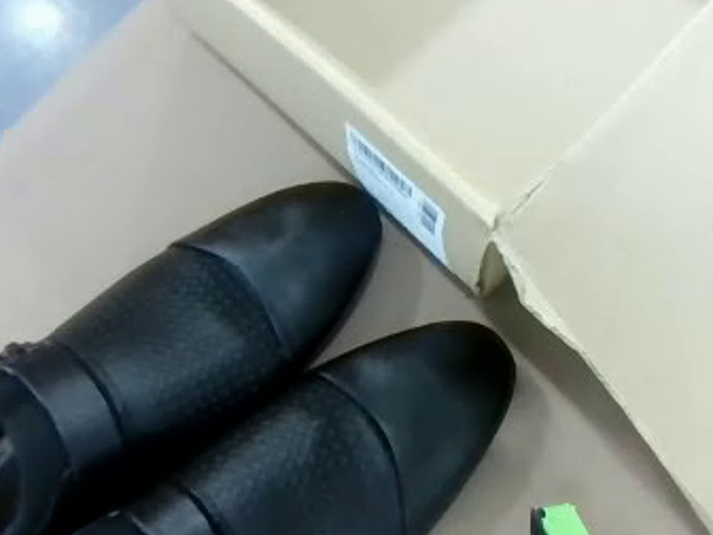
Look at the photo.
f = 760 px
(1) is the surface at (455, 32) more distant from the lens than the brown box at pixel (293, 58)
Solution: yes
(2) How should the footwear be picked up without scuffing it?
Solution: Grip it gently by the sides or the heel end, and avoid scraping the smooth toes against anything.
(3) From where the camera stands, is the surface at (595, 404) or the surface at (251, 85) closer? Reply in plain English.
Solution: Measured from the camera, the closer of the surface at (595, 404) and the surface at (251, 85) is the surface at (595, 404).
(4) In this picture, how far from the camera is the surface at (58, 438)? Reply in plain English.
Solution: Relative to the camera, the surface at (58, 438) sits at a depth of 26.2 centimetres.
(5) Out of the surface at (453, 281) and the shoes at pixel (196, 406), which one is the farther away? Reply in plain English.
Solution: Ranking the surface at (453, 281) and the shoes at pixel (196, 406) by depth, the farther comes out as the surface at (453, 281).
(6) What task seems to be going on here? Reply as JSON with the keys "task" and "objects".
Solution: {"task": "packing shoes into a box or unpacking them from it", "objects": ["pair of black shoes", "open cardboard box"]}
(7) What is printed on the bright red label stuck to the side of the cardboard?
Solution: The label is white rather than red, and it has a barcode on it.
